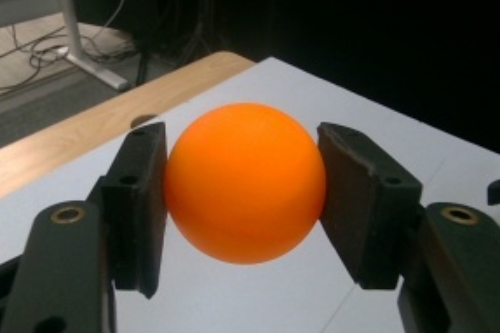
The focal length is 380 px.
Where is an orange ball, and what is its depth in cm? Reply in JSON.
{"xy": [244, 175], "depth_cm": 9.7}
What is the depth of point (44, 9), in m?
1.721
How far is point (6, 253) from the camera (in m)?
0.317
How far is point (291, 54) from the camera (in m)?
1.475
